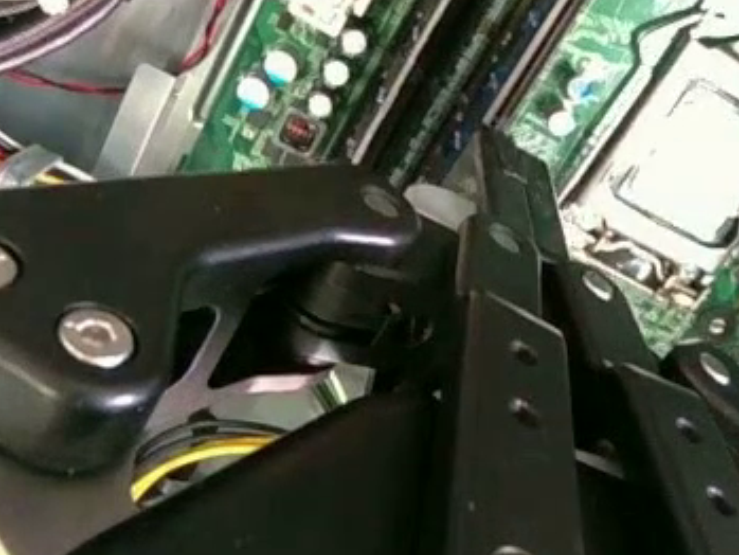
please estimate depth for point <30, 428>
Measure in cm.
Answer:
Point <30, 428> sits about 7 centimetres away.
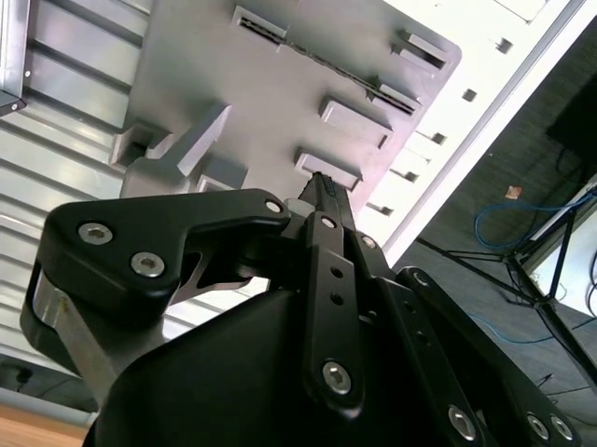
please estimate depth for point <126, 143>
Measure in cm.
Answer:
Point <126, 143> sits about 29 centimetres away.
